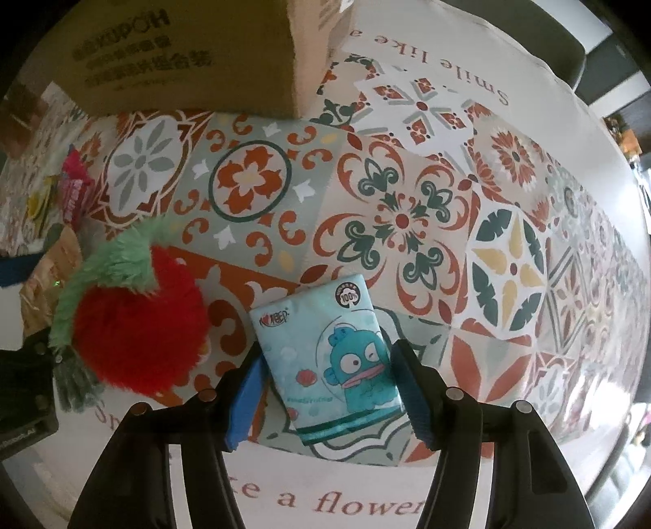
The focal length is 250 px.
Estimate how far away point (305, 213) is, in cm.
13.3
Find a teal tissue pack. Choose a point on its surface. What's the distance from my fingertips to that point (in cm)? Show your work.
Where the fingertips would meet: at (331, 349), depth: about 12.9 cm
Teal tissue pack: at (320, 337), depth: about 10.2 cm
Forward = object depth - fingertip depth = 10.2 - 12.9 = -2.7 cm
Right of the fingertips: about -0.5 cm
Down from the fingertips: about -1.3 cm
Straight-line distance = sqrt(forward^2 + right^2 + down^2) = sqrt((-2.7)^2 + (-0.5)^2 + (-1.3)^2) = 3.0 cm
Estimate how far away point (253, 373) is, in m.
0.092
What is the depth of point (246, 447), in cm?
12.3
